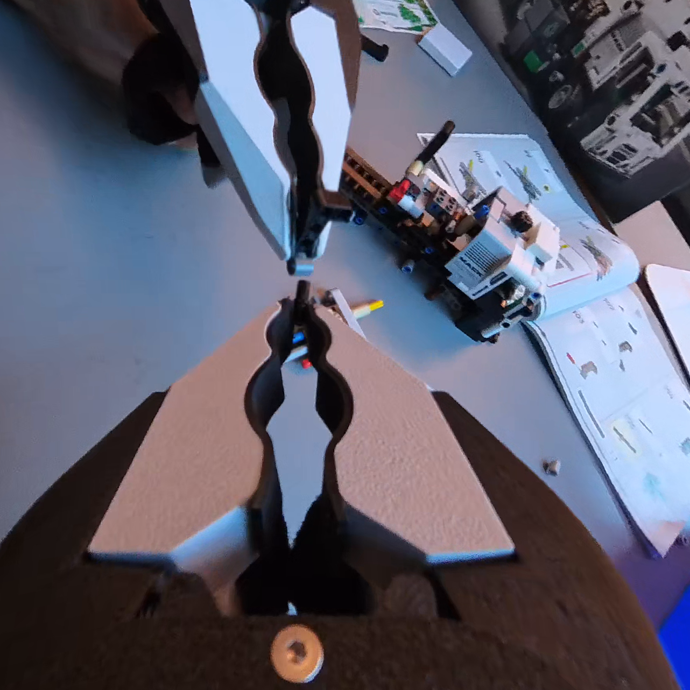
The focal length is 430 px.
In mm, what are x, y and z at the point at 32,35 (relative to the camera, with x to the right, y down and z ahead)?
(-182, -178, 238)

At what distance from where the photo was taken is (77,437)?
6.94 inches

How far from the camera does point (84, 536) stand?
0.062m

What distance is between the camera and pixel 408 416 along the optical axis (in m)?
0.090

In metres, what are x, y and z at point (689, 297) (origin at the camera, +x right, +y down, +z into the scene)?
(0.381, -0.052, 0.531)

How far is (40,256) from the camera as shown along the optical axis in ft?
0.642

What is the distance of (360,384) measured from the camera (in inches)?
3.86

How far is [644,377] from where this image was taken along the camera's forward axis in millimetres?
419

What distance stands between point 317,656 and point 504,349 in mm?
319

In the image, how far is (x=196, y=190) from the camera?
0.256m

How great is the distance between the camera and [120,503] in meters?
0.067

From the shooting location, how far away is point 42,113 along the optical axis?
0.223 metres

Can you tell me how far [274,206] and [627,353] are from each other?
0.387 meters

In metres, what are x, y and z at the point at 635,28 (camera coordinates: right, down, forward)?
(0.270, -0.298, 0.448)
